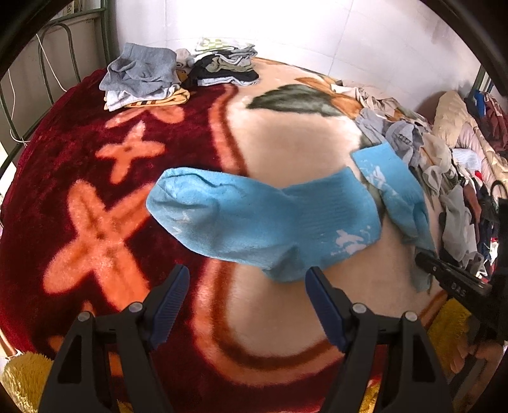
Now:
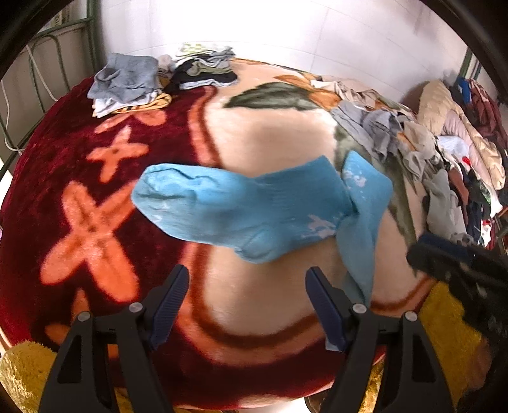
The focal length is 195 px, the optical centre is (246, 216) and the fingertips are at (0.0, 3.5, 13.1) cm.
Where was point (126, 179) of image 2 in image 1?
[140, 181]
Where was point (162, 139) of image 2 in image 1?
[180, 138]
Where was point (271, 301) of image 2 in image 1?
[295, 322]
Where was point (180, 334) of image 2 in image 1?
[200, 356]
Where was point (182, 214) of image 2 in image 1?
[204, 226]
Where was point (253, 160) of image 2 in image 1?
[280, 169]
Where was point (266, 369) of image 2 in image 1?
[285, 389]
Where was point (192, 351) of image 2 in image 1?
[212, 374]
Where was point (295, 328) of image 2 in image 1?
[317, 349]
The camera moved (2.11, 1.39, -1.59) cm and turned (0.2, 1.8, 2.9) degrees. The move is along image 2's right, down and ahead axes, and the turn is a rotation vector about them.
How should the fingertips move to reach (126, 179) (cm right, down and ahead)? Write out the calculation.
In image 1: (140, 181)
Lens distortion: too large to triangulate
Depth ≈ 20.4 cm
Right of the camera ≈ -14.7 cm
Down from the camera ≈ -4.5 cm
From the fingertips = (right, down, depth) - fingertips = (-14.7, -4.5, 20.4) - (0.0, 3.5, 13.1) = (-14.7, -8.0, 7.3) cm
Between the fingers? no
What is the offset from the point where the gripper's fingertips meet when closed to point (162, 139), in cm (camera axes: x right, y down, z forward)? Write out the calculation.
In image 1: (180, 138)
Lens distortion: too large to triangulate
Depth ≈ 24.0 cm
Right of the camera ≈ -11.7 cm
Down from the camera ≈ -10.8 cm
From the fingertips = (right, down, depth) - fingertips = (-11.7, -10.8, 24.0) - (0.0, 3.5, 13.1) = (-11.7, -14.3, 10.9) cm
Between the fingers? no
